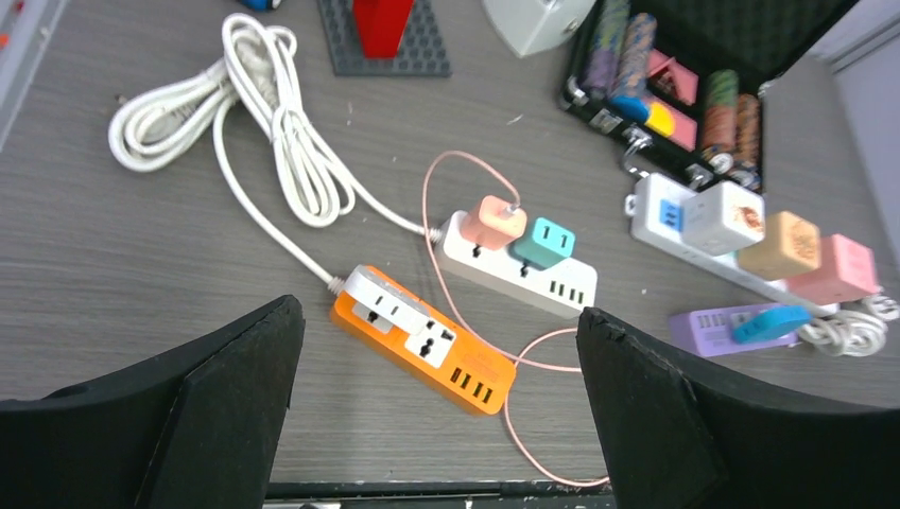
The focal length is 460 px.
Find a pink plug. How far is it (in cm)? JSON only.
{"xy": [491, 227], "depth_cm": 37.9}
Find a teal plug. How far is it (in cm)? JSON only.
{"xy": [541, 248], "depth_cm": 39.1}
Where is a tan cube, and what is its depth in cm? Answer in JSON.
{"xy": [785, 255], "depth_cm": 48.3}
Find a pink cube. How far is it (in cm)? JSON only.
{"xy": [842, 281], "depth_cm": 50.3}
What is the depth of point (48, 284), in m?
0.318
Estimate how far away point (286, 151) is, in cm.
37.4
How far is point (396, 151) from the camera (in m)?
0.453
